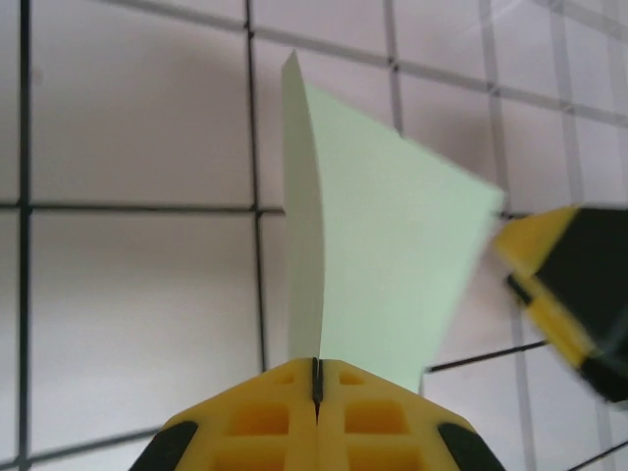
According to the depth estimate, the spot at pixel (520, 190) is 308 mm from the camera.
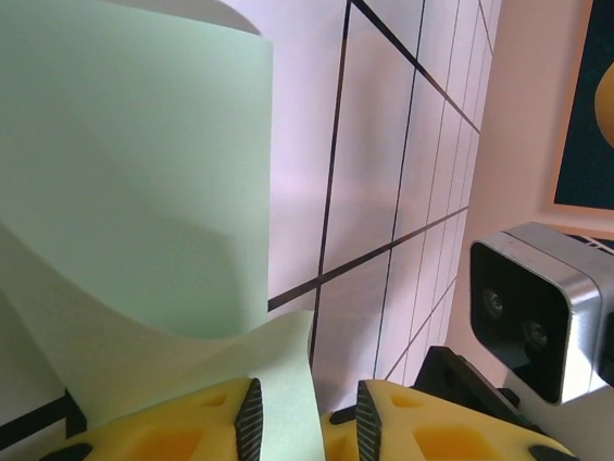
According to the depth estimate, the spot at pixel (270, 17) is 106 mm from the camera.
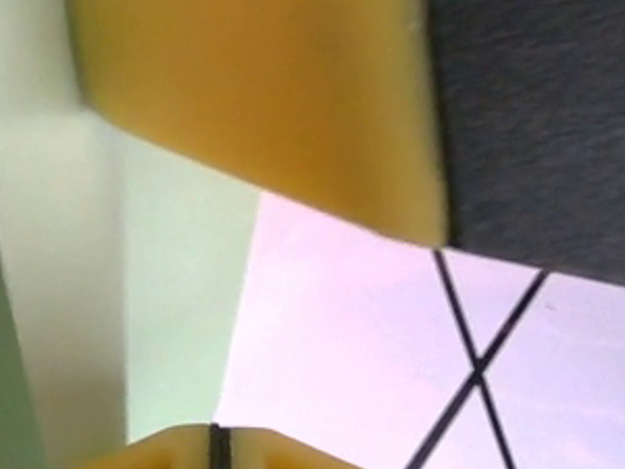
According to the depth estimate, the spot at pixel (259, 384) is 142 mm from the camera.
